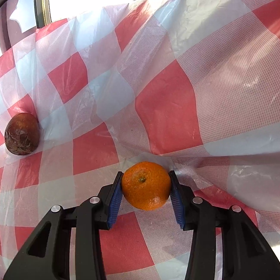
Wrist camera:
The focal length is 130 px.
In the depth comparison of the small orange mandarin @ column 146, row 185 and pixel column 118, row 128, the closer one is the small orange mandarin @ column 146, row 185.
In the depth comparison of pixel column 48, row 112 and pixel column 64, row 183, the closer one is pixel column 64, row 183.
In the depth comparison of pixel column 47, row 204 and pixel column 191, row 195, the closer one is pixel column 191, row 195.
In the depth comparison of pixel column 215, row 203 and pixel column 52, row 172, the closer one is pixel column 215, row 203.
